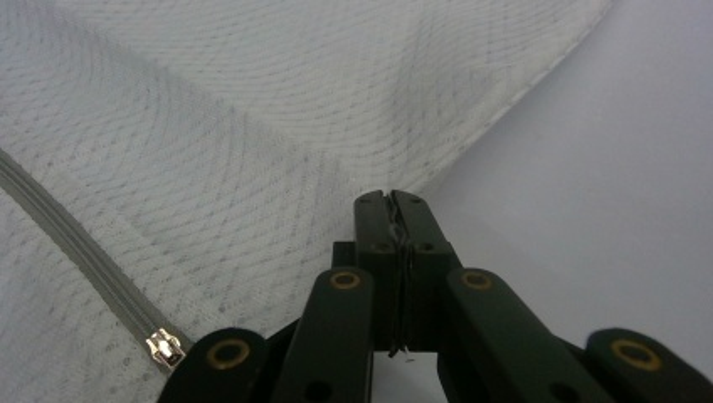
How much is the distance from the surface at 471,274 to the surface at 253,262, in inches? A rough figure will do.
3 in

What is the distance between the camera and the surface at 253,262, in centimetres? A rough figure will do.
12 cm

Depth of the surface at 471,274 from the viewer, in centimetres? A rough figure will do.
7 cm

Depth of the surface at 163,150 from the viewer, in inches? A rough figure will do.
6 in

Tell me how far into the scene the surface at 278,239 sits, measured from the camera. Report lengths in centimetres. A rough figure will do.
13 cm

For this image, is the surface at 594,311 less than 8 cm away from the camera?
No

